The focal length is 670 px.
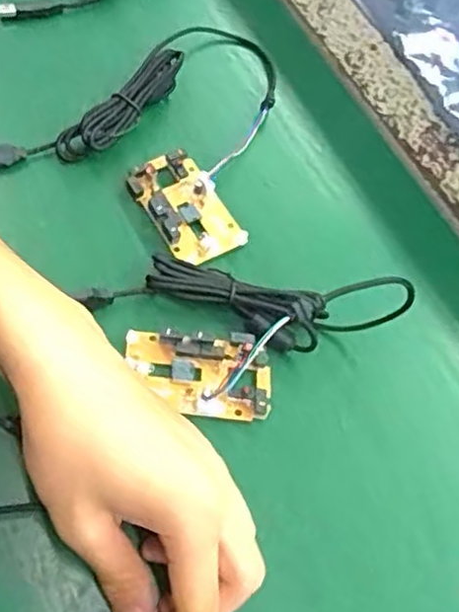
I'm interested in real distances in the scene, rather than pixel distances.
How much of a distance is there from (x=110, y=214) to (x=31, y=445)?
6.98 inches

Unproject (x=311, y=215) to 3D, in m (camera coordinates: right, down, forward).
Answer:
(0.048, -0.058, 0.436)

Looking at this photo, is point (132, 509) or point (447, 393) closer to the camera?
point (132, 509)

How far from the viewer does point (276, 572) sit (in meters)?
0.341

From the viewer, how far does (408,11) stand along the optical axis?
1.730 ft

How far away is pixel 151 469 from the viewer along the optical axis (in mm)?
270

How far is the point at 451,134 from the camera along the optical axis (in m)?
0.481

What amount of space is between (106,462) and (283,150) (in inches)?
10.64

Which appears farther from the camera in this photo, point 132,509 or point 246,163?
point 246,163

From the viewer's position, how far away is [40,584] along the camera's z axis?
30.5 centimetres

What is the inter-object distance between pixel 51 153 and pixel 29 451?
214 millimetres

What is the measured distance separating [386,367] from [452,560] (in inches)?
3.98

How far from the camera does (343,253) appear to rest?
0.424 metres

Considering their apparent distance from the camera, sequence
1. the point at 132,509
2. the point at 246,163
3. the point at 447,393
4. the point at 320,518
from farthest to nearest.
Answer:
the point at 246,163, the point at 447,393, the point at 320,518, the point at 132,509

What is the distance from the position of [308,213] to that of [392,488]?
17.0 centimetres

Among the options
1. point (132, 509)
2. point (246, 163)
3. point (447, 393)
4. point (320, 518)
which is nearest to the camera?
point (132, 509)

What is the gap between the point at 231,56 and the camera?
482 mm

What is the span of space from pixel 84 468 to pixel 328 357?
0.570ft

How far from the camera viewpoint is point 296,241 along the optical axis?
0.424 metres

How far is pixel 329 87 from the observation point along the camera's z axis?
48.7 cm

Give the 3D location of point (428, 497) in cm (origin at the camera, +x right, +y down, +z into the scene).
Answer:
(9.8, 9.8, 37.4)

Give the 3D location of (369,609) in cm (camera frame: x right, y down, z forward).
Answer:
(6.3, 14.3, 34.1)

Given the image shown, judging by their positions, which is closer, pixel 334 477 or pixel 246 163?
pixel 334 477
